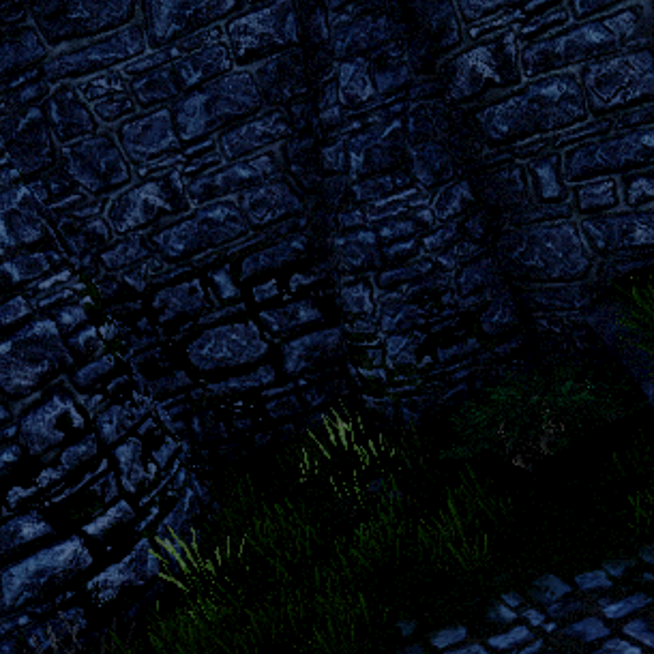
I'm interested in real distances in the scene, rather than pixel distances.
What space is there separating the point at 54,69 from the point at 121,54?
37.0 inches

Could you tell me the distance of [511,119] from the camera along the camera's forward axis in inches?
350

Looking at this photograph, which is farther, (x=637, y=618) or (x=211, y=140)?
(x=211, y=140)

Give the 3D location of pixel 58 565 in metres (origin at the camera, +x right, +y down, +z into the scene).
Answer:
(-3.00, 2.66, 7.18)

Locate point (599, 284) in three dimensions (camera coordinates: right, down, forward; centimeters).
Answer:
(338, -48, 901)

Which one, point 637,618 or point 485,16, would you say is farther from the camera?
point 485,16

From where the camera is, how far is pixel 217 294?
10421mm

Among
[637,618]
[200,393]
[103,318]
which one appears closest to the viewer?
[637,618]

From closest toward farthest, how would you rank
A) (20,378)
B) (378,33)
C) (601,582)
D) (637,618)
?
(637,618), (601,582), (20,378), (378,33)

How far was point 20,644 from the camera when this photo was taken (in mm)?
7085

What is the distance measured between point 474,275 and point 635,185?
79.9 inches

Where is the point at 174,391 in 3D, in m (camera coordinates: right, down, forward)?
(-2.47, 1.06, 10.77)

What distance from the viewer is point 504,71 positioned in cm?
871

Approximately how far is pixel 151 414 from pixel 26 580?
2517 millimetres

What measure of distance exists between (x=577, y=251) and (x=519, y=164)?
1.32m

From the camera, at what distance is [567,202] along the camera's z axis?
29.1 feet

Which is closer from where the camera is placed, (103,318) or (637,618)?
(637,618)

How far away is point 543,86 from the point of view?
8.50m

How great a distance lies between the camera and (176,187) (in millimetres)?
9999

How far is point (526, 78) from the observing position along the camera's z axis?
28.2 feet

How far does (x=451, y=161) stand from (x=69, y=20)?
17.6ft

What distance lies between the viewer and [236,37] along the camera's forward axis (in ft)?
31.4

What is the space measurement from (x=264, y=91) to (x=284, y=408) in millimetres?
4664
